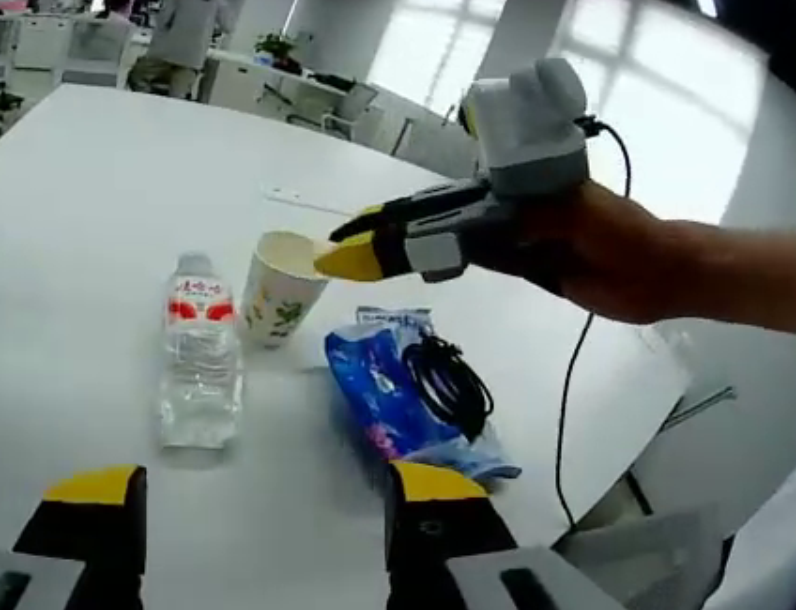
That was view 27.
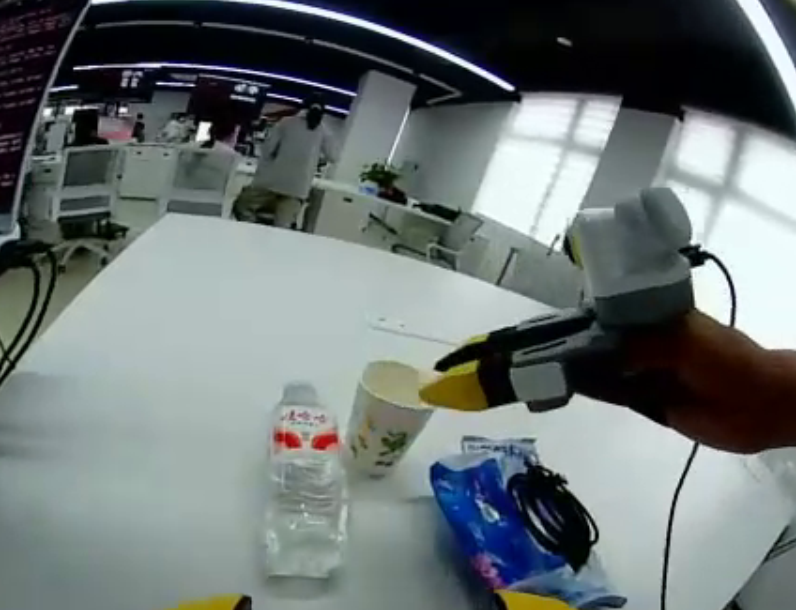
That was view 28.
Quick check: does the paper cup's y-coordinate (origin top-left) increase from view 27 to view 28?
yes
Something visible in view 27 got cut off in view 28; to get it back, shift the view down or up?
down
